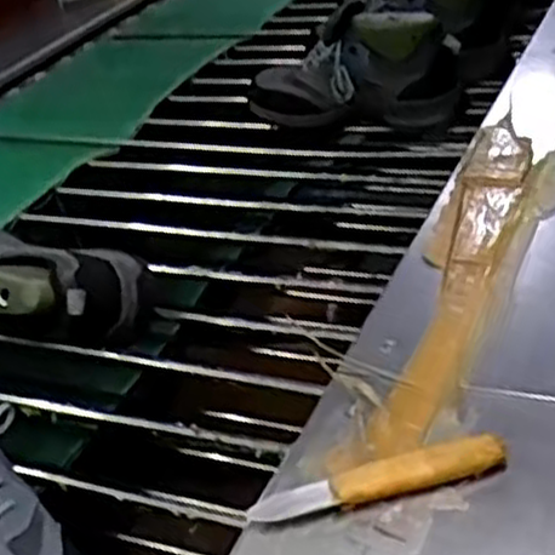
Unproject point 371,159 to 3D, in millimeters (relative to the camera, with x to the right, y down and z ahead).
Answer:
(107, -134, 1030)

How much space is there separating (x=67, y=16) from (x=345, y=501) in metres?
1.507

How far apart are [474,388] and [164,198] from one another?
0.551 m

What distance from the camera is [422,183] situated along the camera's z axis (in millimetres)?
960

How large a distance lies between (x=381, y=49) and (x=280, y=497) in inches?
24.63

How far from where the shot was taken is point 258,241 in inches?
36.77

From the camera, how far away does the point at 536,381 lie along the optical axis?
633 mm

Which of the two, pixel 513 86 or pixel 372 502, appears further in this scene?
pixel 513 86

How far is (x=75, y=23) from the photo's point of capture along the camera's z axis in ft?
6.032

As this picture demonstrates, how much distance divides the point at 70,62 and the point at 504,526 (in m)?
1.228

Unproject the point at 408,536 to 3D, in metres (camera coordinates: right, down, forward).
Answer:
(0.079, 0.154, 0.543)

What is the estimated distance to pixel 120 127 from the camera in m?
1.323

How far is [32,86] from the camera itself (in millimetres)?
1488

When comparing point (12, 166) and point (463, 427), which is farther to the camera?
point (12, 166)

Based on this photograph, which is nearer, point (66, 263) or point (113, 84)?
point (66, 263)

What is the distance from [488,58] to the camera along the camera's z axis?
117.8 centimetres

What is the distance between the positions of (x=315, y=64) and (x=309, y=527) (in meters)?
0.671

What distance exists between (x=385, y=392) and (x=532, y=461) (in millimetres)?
119

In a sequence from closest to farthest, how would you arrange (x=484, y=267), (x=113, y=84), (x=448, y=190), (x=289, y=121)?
(x=484, y=267) < (x=448, y=190) < (x=289, y=121) < (x=113, y=84)

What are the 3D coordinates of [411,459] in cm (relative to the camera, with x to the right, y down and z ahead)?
(8.5, 11.5, 57.4)

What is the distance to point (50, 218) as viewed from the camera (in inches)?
42.45

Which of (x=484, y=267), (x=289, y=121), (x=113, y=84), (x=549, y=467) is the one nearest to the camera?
(x=549, y=467)

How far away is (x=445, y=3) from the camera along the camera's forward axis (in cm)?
115.0
